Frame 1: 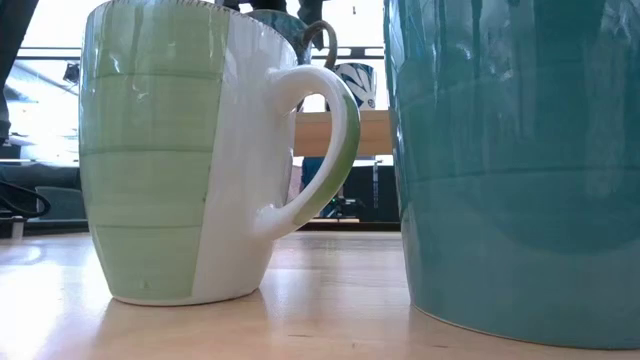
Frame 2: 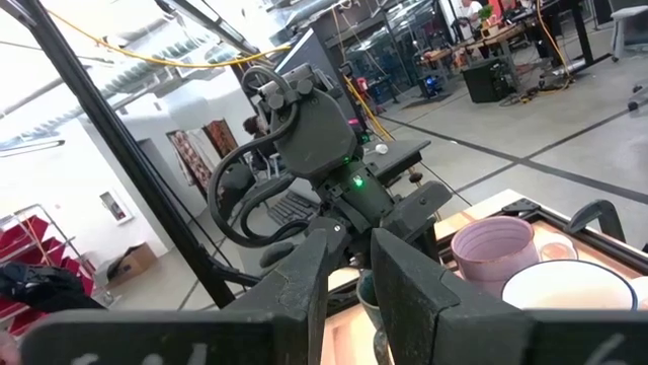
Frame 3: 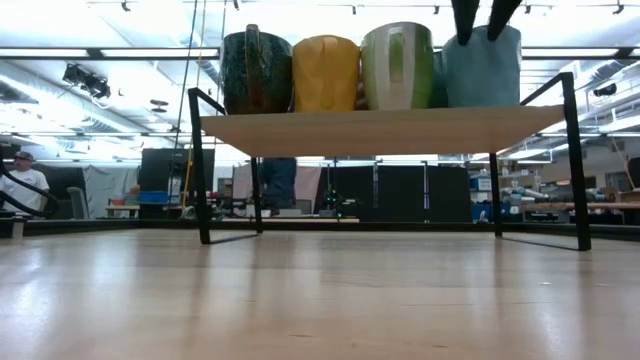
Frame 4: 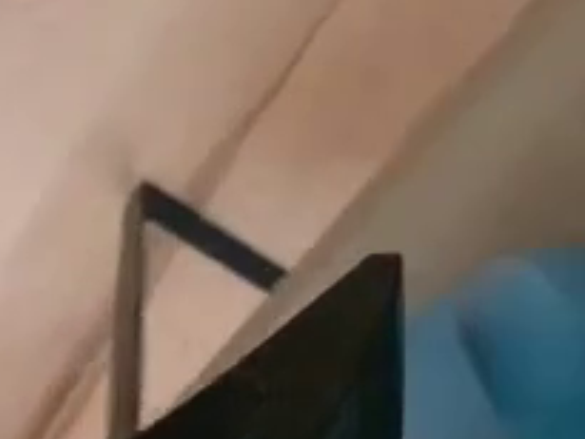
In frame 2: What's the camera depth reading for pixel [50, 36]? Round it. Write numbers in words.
Fifty-nine centimetres
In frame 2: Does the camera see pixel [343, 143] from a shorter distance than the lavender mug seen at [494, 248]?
Yes
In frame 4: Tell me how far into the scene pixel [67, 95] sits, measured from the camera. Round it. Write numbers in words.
Thirty centimetres
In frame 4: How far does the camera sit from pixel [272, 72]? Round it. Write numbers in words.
Thirty-one centimetres
